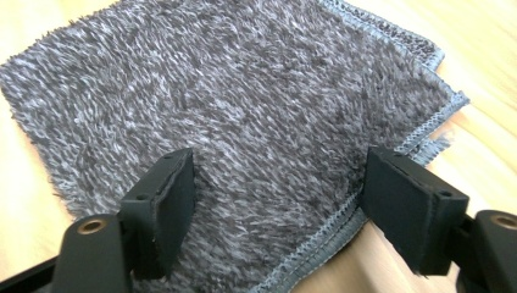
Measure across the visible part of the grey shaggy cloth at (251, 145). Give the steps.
Real span ≈ 15.3 cm
Opposite edges: (37, 145), (443, 145)
Apparent span = 443 - 37 = 406 px
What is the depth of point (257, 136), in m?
0.101
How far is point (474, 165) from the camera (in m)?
0.112
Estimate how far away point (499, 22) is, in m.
0.143
